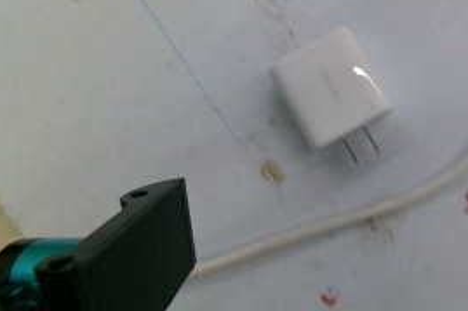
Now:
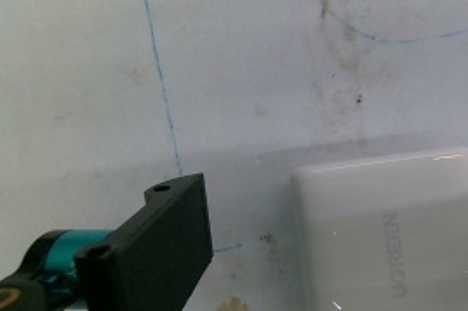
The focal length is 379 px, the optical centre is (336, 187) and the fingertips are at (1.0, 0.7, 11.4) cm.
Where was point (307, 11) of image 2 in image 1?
out of view
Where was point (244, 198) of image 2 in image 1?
[252, 106]
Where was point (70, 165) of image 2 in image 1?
[155, 126]
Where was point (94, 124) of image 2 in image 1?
[158, 99]
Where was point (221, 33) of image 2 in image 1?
[206, 26]
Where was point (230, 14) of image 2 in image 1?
[207, 14]
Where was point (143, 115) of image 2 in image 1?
[182, 84]
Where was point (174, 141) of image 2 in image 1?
[204, 91]
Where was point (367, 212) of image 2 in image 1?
[311, 72]
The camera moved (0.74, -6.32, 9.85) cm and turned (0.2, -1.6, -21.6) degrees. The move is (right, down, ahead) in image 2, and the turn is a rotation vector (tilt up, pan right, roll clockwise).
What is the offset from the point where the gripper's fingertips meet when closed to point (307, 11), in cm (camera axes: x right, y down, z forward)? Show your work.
Match in image 1: out of view, so can't triangulate
Depth by eye ≈ 12.1 cm
Right of the camera = (x − centre x) × depth ÷ focal length = (307 − 336) × 12.1 ÷ 379 = -0.9 cm
Down from the camera = (y − centre y) × depth ÷ focal length = (11 − 187) × 12.1 ÷ 379 = -5.6 cm
From the fingertips = (right, down, depth) − fingertips = (-0.9, -5.6, 12.1) − (1.0, 0.7, 11.4) = (-1.9, -6.3, 0.7) cm
Between the fingers? no
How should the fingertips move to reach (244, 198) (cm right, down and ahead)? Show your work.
Match in image 1: (252, 106)
Lens distortion: small
Without the rotation = (252, 106) rotated by (-0.2, 1.6, 21.6) degrees = (298, 85)
Shift in y = 85 − 198 = -113 px
Pixels from centre = 85 − 187 = -102 px
Depth = (focal length × move down − pixels from centre × move ahead) ÷ shift = (379 × (-6.32) − (-102) × 9.85) ÷ (-113) = (-2395.28 − (-1004.7)) ÷ (-113) = -1390.58 ÷ (-113) = 12.3 cm
Right of the camera = (x − centre x) × depth ÷ focal length = (244 − 336) × 12.3 ÷ 379 = -3.0 cm
Down from the camera = (y − centre y) × depth ÷ focal length = (198 − 187) × 12.3 ÷ 379 = 0.4 cm
From the fingertips = (right, down, depth) − fingertips = (-3.0, 0.4, 12.3) − (1.0, 0.7, 11.4) = (-4.0, -0.3, 0.9) cm
Between the fingers? maybe
